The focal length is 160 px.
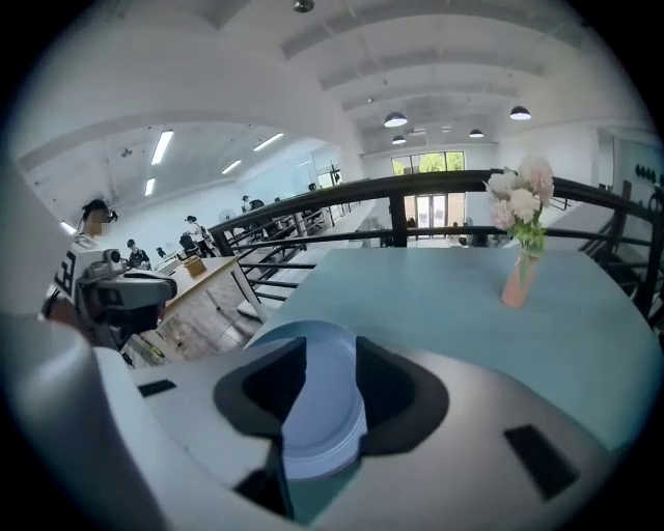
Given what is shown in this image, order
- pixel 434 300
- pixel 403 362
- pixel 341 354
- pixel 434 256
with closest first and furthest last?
pixel 403 362, pixel 341 354, pixel 434 300, pixel 434 256

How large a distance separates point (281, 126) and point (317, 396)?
3193mm

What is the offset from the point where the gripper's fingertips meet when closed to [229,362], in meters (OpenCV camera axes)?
(-0.038, -0.009, -0.052)

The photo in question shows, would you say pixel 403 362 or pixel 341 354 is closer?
pixel 403 362

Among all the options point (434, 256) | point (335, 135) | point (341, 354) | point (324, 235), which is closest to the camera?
point (341, 354)

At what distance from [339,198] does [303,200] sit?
0.190m

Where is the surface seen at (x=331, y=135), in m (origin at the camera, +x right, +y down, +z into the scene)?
(0.000, -3.433, 3.518)

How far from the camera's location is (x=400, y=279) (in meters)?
0.411

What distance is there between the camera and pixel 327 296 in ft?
1.427

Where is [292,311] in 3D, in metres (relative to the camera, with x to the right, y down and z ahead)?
(-0.107, 0.132, 0.408)

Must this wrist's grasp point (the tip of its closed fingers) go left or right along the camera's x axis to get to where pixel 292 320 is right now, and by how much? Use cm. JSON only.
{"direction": "left", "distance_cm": 9.3}

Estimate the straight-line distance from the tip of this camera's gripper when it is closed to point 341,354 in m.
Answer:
0.192

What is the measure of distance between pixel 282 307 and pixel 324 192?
1.710 feet

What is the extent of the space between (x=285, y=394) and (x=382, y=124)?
7.325m

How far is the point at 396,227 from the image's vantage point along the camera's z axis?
0.642 m

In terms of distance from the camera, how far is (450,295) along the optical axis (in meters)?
0.317

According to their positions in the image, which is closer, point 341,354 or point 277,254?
point 341,354

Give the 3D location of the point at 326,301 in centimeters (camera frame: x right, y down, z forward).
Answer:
(-1.4, 10.4, 41.6)

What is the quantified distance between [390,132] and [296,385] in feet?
24.169

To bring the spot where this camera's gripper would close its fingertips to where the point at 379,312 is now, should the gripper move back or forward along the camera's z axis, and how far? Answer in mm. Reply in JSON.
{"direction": "forward", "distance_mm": 230}

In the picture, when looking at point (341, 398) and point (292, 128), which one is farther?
point (292, 128)

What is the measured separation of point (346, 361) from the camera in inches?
9.72

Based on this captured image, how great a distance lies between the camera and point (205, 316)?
176.3 centimetres

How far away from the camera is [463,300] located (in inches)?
11.50

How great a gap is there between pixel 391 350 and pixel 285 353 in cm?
5.6

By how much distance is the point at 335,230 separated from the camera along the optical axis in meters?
3.365

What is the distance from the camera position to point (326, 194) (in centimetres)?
66.9
